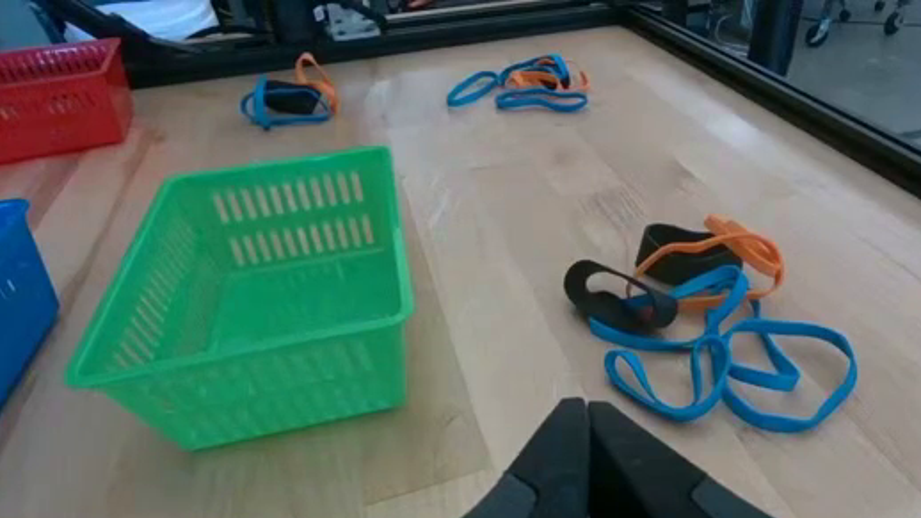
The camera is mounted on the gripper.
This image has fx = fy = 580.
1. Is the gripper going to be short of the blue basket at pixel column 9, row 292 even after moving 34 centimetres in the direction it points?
No.
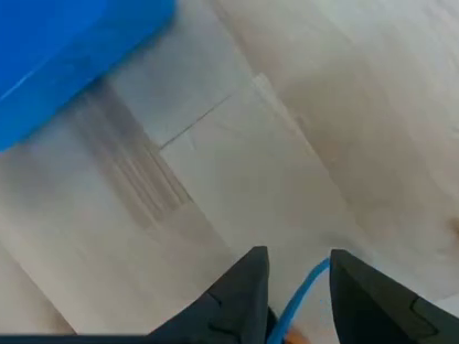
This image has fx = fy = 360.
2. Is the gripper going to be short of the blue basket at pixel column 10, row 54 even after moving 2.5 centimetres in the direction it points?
Yes.
